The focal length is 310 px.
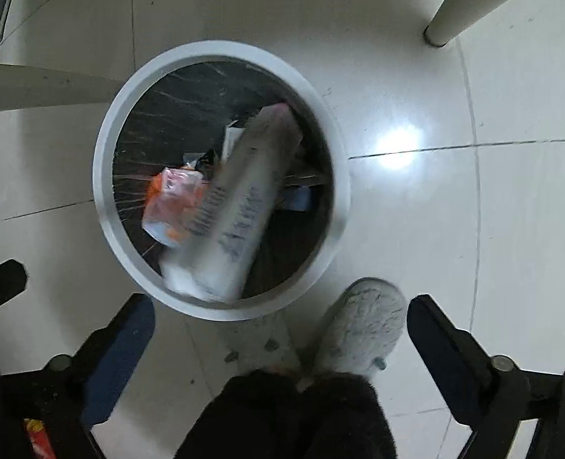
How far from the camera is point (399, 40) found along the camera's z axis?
12.66 inches

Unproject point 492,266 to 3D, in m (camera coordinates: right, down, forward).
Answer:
(0.305, 0.060, 0.375)

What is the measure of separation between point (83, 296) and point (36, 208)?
8.04 inches

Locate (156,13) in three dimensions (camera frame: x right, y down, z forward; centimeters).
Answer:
(-19.0, -31.9, 35.2)

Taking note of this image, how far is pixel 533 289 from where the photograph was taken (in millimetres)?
374

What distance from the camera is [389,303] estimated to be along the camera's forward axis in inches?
15.47

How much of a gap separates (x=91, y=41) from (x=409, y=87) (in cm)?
50.3

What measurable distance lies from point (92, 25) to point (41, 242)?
1.439ft

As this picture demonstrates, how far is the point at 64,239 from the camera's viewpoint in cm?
48.5

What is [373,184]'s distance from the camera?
37.3 cm

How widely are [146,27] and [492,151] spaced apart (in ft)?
1.733

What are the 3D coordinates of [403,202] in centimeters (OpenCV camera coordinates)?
(15.4, -3.3, 37.3)

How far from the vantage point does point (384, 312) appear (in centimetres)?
39.3

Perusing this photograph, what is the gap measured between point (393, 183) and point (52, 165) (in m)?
0.570

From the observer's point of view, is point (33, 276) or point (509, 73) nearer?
point (509, 73)

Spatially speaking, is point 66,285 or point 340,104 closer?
point 340,104

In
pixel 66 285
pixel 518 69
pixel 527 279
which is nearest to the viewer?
pixel 518 69

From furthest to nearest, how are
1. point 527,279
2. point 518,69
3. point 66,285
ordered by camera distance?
point 66,285 > point 527,279 > point 518,69

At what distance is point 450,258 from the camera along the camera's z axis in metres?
0.383

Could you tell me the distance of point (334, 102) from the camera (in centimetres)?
36.2

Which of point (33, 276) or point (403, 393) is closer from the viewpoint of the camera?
point (403, 393)

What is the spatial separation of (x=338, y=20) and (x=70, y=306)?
718 millimetres

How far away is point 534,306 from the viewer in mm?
382
